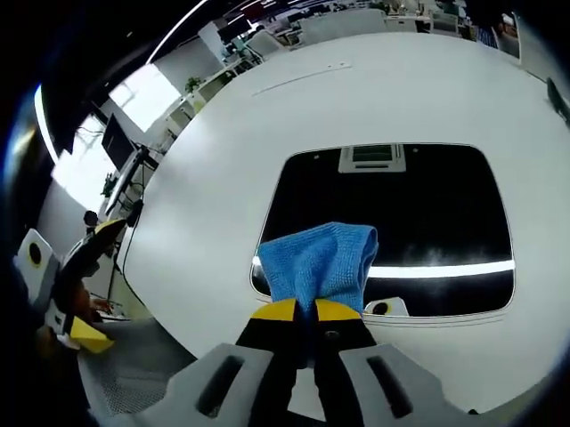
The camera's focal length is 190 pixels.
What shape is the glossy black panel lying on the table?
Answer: A square with rounded corners
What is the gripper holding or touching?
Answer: A blue cloth
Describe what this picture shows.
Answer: A gripper with yellow tips holds a blue cloth over a glossy black panel with a small display, on a white table in an office.
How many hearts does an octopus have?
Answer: An octopus has three hearts.
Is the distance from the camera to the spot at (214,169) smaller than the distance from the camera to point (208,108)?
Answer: yes
